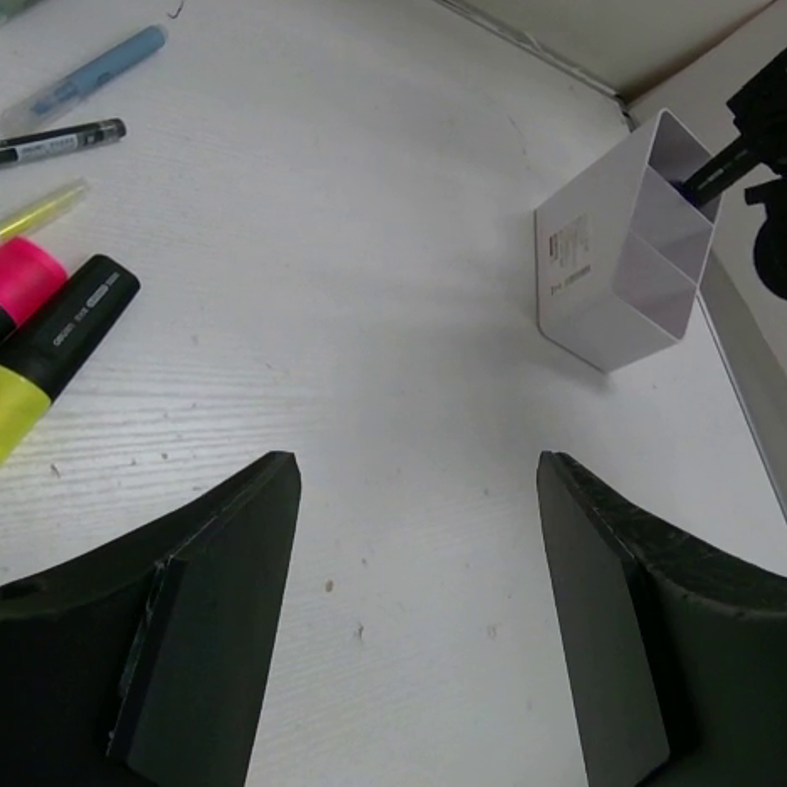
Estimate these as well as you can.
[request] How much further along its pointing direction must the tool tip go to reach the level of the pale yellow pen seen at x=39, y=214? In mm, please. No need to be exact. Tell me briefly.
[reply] 156 millimetres.
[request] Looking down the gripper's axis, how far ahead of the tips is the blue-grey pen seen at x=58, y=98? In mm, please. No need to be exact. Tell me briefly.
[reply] 223 millimetres more.
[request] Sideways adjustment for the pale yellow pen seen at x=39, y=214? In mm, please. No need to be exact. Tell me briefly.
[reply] Probably 168 millimetres left.
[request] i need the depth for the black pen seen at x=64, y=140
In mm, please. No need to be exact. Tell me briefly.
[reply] The depth is 303 millimetres.
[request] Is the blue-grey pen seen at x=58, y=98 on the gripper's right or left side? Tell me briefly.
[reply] I'm going with left.
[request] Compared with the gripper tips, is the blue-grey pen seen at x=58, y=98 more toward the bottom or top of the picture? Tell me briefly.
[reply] The blue-grey pen seen at x=58, y=98 is closer to the top edge than the gripper tips.
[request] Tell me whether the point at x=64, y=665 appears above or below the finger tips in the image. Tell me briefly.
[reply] In the image, the point at x=64, y=665 is below the finger tips.
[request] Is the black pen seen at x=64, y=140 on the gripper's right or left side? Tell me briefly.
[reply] Left, no doubt.
